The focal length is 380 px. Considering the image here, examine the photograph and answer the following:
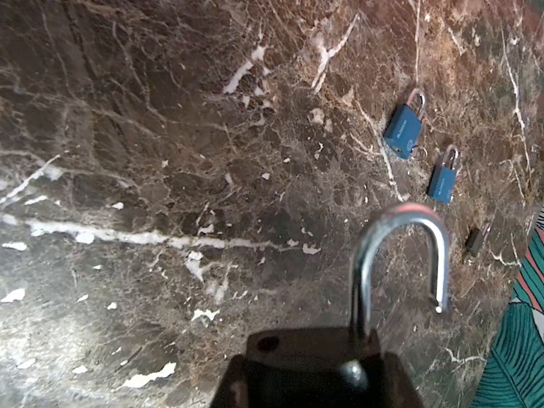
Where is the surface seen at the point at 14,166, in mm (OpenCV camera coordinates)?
(-113, -17, 185)

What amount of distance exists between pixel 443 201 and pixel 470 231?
134mm

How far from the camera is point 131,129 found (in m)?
0.208

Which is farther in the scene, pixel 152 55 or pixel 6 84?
pixel 152 55

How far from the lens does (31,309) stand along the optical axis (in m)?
0.207

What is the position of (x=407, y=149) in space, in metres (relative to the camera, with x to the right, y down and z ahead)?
(0.128, -0.049, 0.337)

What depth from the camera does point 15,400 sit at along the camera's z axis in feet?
0.707

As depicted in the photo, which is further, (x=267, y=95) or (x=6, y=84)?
(x=267, y=95)

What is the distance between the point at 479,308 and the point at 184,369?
504 millimetres

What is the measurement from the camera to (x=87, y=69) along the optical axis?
0.619 ft

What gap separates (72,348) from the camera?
0.736ft

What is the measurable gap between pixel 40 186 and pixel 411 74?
11.76 inches

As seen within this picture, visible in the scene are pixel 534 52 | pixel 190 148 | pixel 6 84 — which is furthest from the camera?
pixel 534 52

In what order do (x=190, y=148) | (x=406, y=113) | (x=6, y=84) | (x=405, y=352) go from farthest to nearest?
1. (x=405, y=352)
2. (x=406, y=113)
3. (x=190, y=148)
4. (x=6, y=84)

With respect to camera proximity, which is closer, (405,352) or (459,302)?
(405,352)

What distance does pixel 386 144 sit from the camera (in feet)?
1.116

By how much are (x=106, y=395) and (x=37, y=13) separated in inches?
7.58

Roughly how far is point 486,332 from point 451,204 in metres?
0.309

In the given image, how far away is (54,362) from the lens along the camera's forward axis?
0.221 metres

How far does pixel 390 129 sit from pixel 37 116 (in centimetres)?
25.8

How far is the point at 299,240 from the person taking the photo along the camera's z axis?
0.999 feet

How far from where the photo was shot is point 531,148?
57.3 cm

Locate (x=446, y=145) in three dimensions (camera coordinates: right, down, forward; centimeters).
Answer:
(20.2, -6.3, 40.6)
